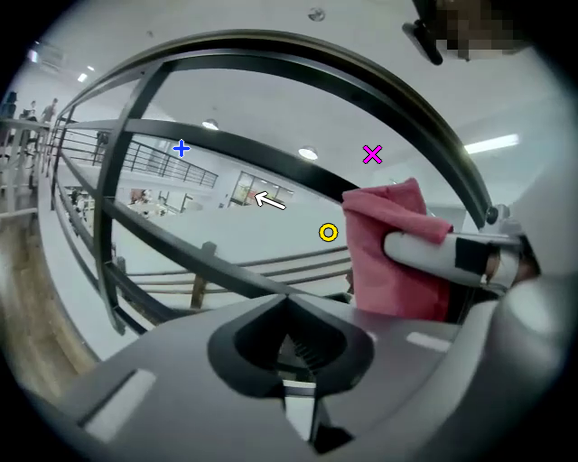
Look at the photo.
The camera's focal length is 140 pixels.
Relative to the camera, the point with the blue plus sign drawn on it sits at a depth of 3.99 metres.
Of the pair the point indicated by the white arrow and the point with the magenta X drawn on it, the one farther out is the point indicated by the white arrow.
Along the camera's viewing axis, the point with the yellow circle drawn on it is 1.61 metres out.
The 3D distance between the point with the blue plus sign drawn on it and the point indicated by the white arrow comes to 4.29 metres.
